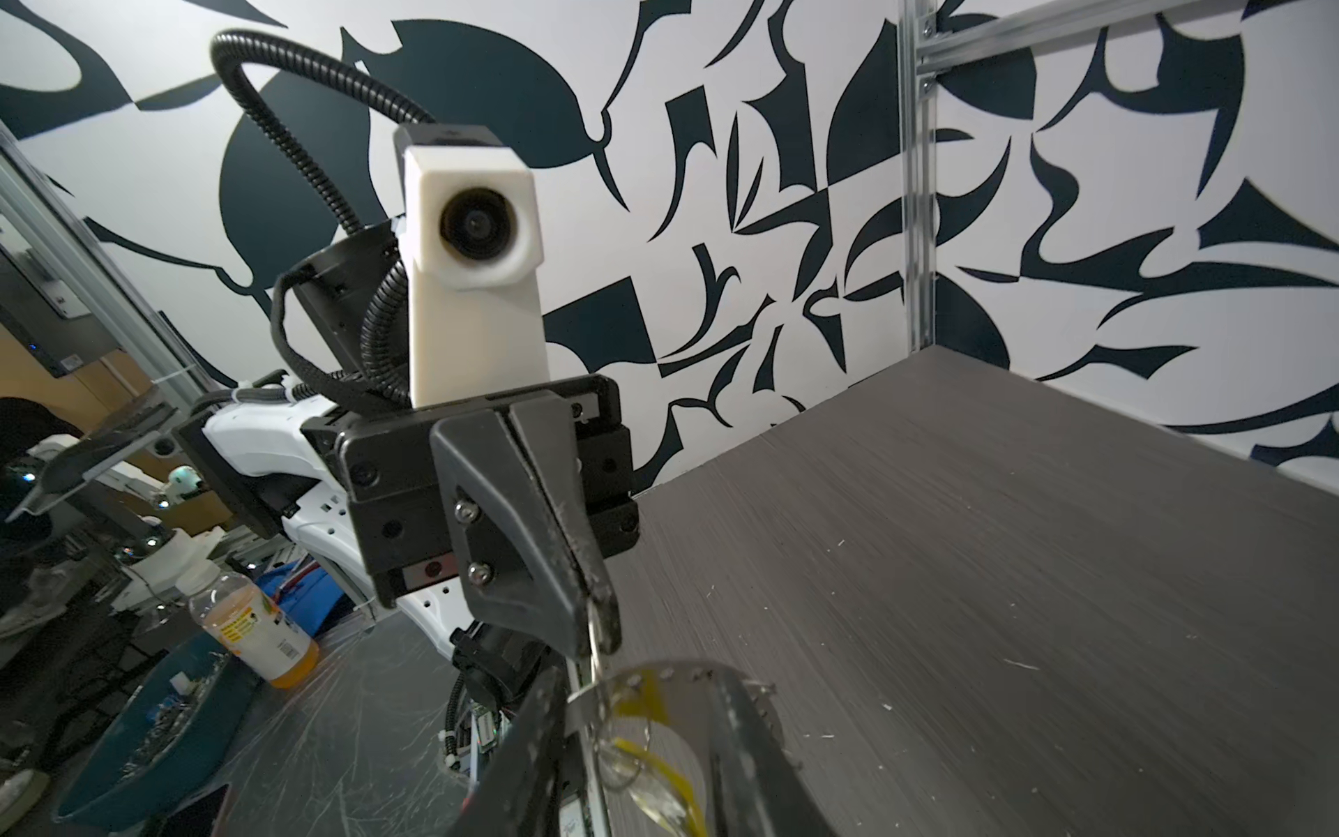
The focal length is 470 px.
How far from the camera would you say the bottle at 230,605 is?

59.6 cm.

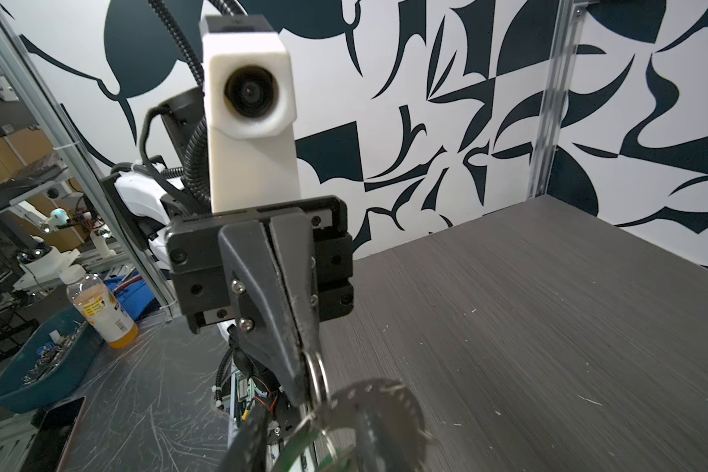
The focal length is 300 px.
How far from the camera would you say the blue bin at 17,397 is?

55.3 cm.

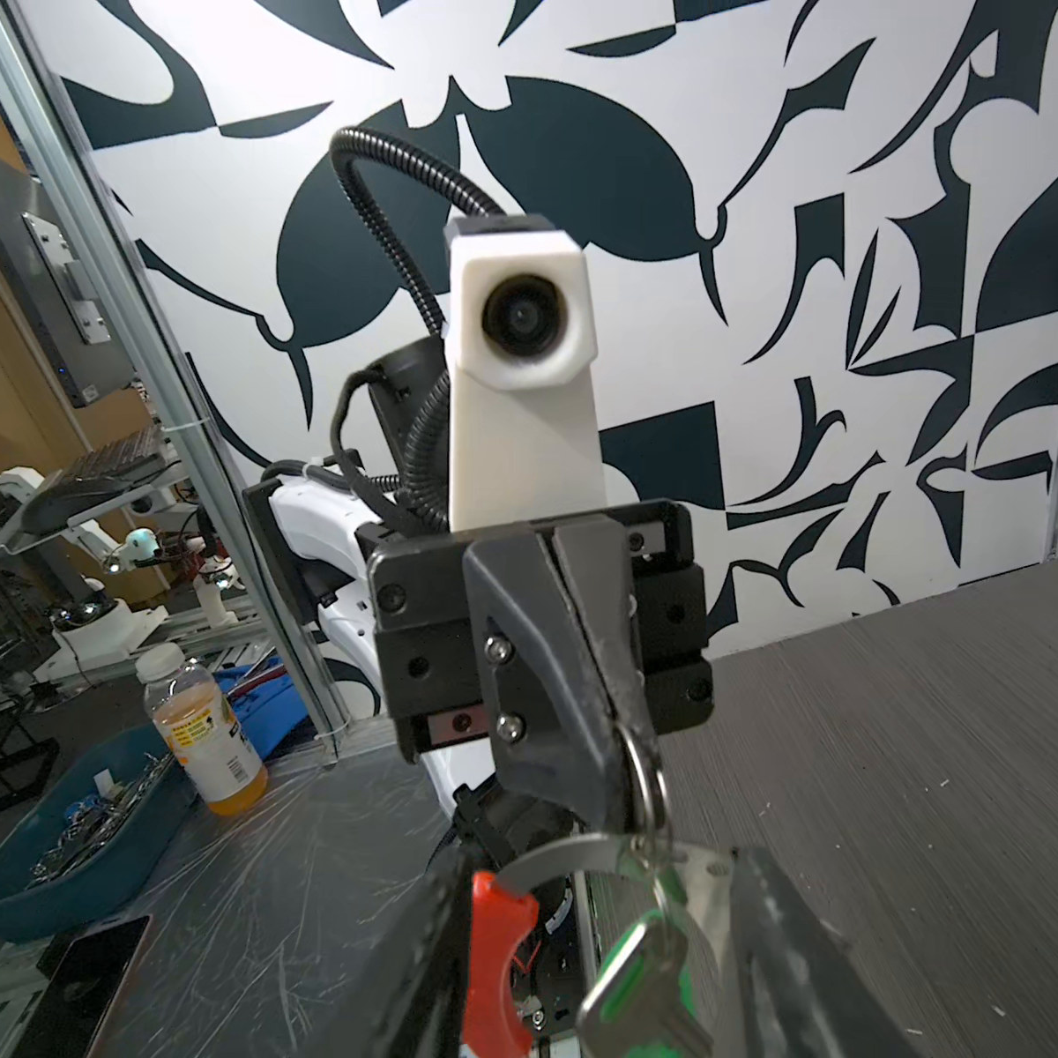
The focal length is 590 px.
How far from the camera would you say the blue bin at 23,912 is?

55.2 cm.

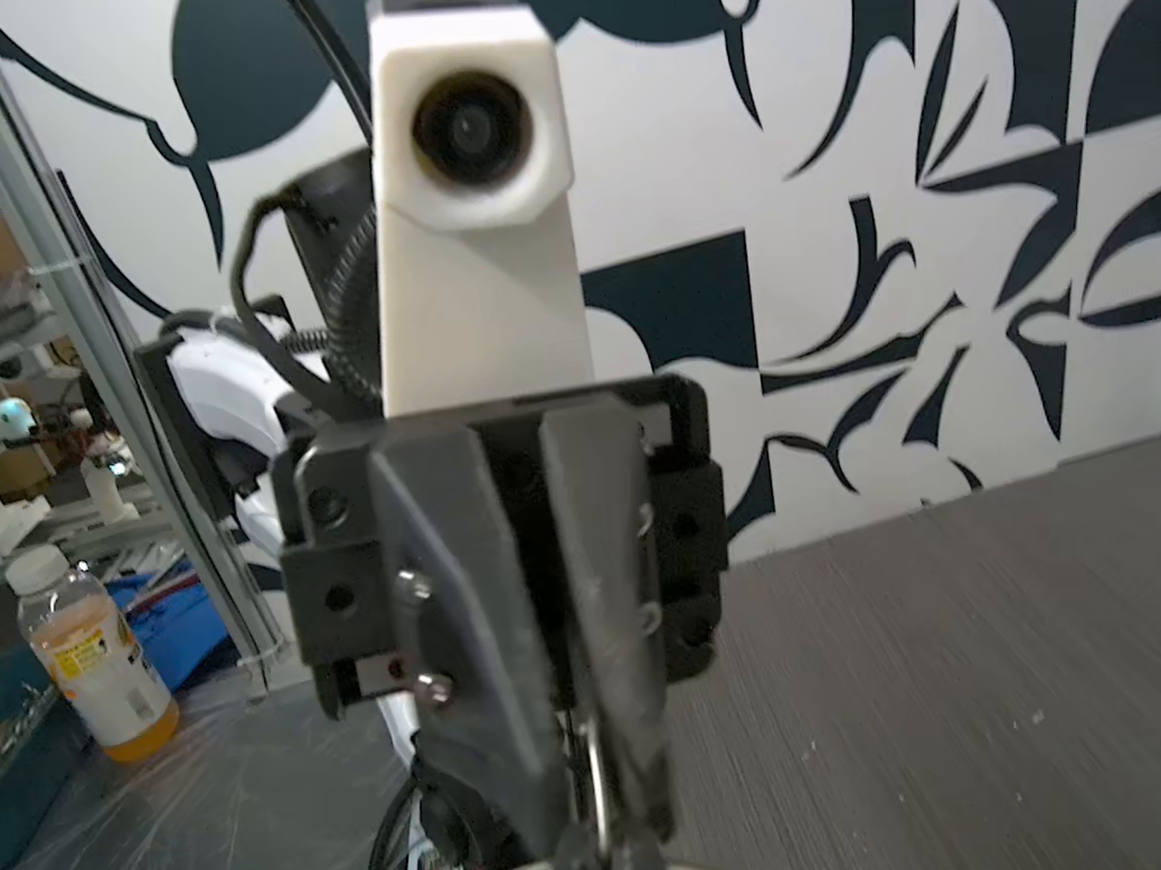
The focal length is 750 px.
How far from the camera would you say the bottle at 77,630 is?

63.1 cm.

